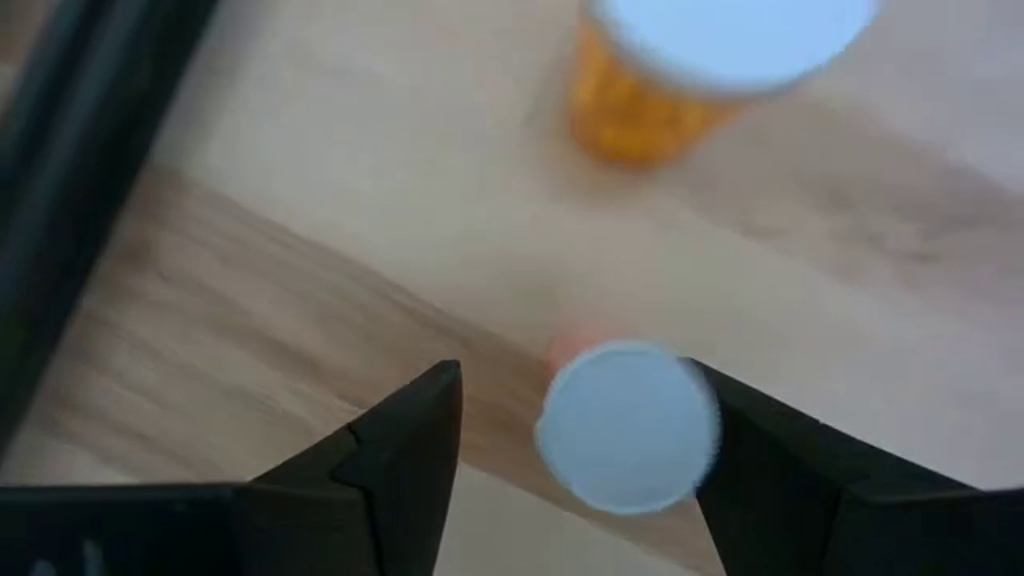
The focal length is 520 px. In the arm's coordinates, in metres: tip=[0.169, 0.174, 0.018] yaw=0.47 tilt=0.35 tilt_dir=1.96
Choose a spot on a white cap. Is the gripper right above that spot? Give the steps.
White cap: at (628, 426)
Going straight down, the gripper lands at: (564, 383)
Gap right in the image: about 0.005 m
Gap up in the image: about 0.000 m
Image right, in the arm's axes = (cos(yaw), sin(yaw)) = (cos(0.47), sin(0.47)) = (0.892, 0.453)
Image up, in the arm's axes = (-sin(yaw), cos(yaw)) = (-0.453, 0.892)
Move = gap right * image right + gap up * image up = 0.005 * (0.892, 0.453) + 0.000 * (-0.453, 0.892) = (0.004, 0.002) m
Goal = tip + move = (0.169, 0.174) + (0.004, 0.002) = (0.173, 0.176) m
Length of the move = sqrt(0.004^2 + 0.002^2) = 0.004 m
Lined up (within 0.02 m)? 0.004 < 0.02, so yes
